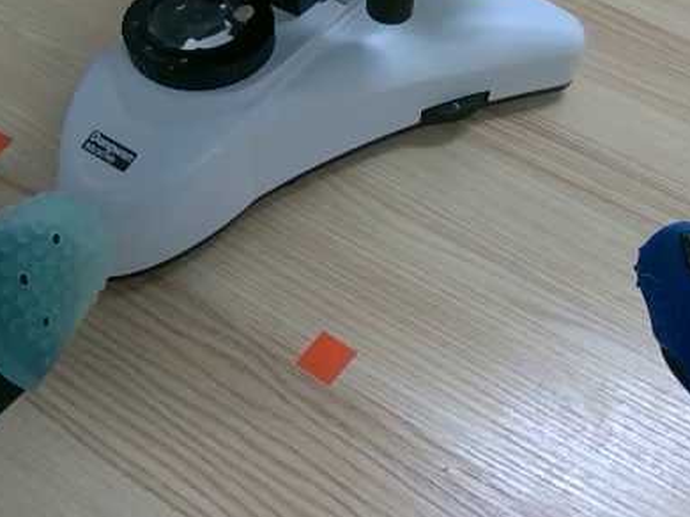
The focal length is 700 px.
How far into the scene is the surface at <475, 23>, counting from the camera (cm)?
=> 36 centimetres
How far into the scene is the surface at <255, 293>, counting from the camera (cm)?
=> 33 centimetres
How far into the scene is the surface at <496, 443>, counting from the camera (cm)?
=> 29 centimetres
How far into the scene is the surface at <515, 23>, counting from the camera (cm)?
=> 36 centimetres
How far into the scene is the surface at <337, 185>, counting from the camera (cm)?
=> 37 centimetres
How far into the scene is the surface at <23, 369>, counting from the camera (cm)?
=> 10 centimetres
